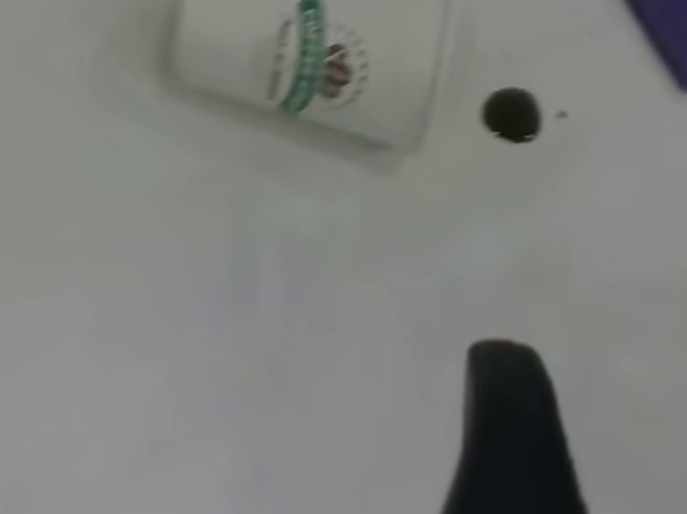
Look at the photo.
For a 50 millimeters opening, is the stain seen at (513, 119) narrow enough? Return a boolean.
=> True
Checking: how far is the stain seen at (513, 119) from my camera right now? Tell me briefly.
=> Maybe 588 millimeters.
